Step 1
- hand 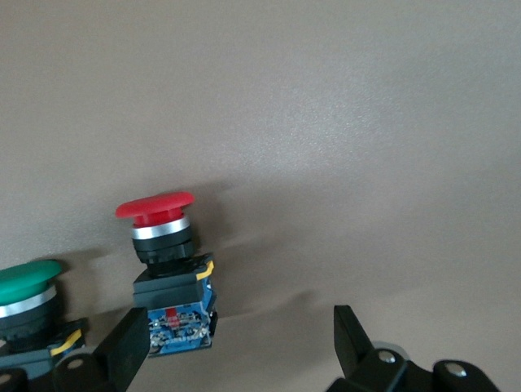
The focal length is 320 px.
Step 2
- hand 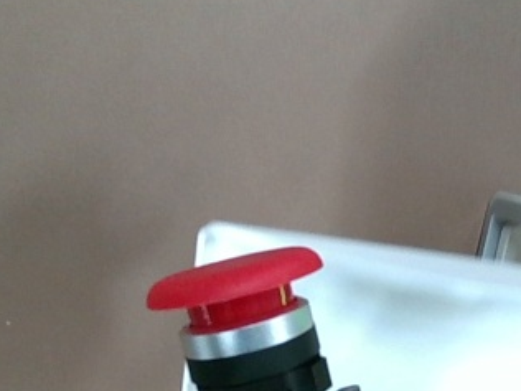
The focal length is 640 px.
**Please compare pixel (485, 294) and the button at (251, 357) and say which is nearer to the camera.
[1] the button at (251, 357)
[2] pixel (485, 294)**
[1]

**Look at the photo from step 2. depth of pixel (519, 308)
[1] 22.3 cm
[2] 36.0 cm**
[1]

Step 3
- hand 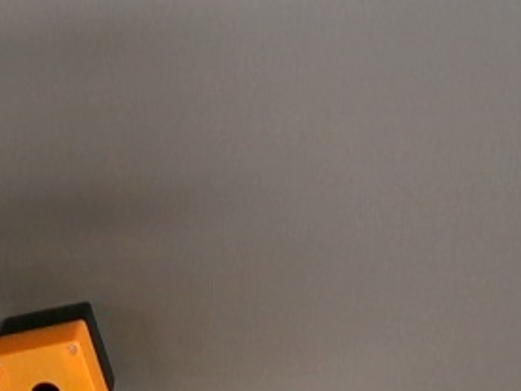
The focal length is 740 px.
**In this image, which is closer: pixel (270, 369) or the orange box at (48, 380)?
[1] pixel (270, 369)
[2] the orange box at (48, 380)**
[2]

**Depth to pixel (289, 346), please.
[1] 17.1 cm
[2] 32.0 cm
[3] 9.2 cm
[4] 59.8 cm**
[4]

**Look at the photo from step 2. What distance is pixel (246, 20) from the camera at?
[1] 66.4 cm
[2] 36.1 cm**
[2]

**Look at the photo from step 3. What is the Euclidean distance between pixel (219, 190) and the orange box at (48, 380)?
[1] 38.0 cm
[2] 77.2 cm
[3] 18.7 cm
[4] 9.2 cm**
[3]

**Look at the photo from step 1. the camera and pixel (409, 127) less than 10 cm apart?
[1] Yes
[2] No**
[2]

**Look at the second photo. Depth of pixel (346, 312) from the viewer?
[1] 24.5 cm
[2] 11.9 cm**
[1]

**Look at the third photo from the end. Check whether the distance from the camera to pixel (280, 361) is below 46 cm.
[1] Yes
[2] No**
[1]

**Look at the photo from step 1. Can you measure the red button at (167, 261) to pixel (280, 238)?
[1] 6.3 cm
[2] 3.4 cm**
[1]

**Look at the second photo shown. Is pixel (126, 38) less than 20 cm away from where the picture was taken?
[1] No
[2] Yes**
[1]

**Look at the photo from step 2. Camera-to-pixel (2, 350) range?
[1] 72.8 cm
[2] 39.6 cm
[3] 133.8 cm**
[2]

